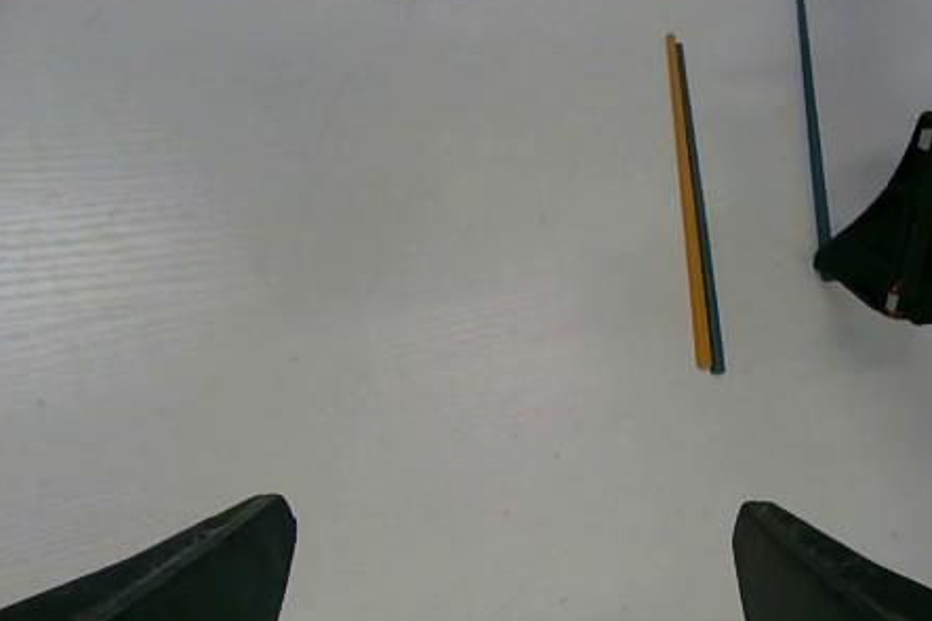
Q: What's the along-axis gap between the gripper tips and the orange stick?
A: 0.367 m
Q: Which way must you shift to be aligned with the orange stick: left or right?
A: Right
